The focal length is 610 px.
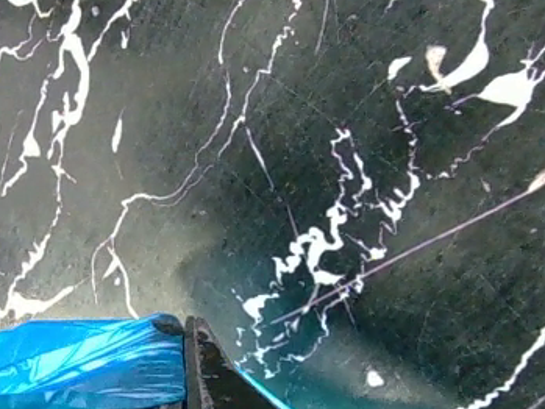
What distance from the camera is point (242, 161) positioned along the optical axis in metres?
0.167

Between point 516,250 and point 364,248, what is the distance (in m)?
0.034

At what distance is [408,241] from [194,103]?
6.9 cm

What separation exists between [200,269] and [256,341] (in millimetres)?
26

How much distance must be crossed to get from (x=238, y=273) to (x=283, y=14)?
0.069 metres

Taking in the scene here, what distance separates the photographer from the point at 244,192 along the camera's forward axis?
16.8 centimetres

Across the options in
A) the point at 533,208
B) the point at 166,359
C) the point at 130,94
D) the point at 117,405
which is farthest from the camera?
the point at 130,94

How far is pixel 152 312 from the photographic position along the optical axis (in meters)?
0.187

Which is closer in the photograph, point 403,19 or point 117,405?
point 117,405

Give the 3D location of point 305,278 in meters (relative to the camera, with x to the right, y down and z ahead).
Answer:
(0.008, 0.020, 0.162)

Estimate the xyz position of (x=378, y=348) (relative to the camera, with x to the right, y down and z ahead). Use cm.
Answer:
(2.6, 3.6, 15.5)

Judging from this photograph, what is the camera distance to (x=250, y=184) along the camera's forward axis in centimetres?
16.7

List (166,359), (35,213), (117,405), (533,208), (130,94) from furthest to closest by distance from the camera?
(35,213)
(130,94)
(533,208)
(166,359)
(117,405)

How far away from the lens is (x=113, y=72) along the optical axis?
18.4cm

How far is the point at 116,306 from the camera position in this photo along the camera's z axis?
7.65 inches

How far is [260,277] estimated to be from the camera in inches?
6.63

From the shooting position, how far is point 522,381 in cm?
14.0

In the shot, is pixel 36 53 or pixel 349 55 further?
pixel 36 53

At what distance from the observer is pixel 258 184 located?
166mm

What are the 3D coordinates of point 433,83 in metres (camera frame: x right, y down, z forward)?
(0.035, -0.027, 0.143)

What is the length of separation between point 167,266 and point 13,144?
0.076 meters

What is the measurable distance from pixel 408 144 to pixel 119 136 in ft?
0.287

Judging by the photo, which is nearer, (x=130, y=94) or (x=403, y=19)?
(x=403, y=19)
